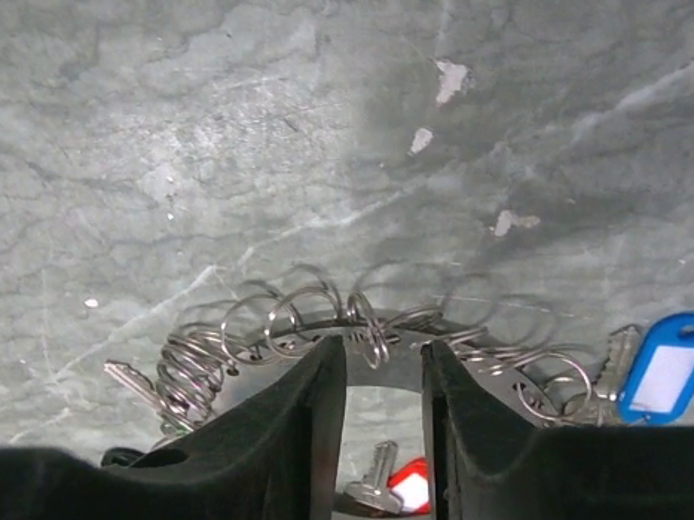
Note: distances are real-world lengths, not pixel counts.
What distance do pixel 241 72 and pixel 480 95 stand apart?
0.05 meters

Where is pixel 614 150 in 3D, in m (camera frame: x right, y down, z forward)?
(0.062, -0.026, 0.131)

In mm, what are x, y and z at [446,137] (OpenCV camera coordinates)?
(23, -29, 136)

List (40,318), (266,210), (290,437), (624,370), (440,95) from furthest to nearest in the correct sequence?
1. (40,318)
2. (624,370)
3. (266,210)
4. (440,95)
5. (290,437)

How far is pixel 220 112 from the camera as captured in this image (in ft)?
0.46

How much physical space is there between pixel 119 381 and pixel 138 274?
5.7cm

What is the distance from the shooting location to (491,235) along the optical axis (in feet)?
0.50

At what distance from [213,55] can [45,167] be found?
0.06 m

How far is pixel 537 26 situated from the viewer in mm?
117

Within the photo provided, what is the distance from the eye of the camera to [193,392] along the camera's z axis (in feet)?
0.70

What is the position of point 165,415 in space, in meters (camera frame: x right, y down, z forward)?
(-0.068, 0.058, 0.225)

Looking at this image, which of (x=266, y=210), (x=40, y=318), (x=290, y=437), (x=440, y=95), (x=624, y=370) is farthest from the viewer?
(x=40, y=318)

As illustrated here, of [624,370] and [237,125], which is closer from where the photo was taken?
[237,125]

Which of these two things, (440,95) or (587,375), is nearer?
(440,95)

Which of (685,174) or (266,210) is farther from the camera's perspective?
(266,210)

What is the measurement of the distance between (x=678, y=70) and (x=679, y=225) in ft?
0.14

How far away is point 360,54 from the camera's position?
126 mm

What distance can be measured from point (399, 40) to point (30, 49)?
82mm

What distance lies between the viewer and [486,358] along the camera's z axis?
180mm

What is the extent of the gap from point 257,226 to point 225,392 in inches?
2.95

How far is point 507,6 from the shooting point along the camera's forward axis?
4.53 inches

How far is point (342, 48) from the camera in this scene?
0.13 meters

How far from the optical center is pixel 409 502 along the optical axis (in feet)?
0.81
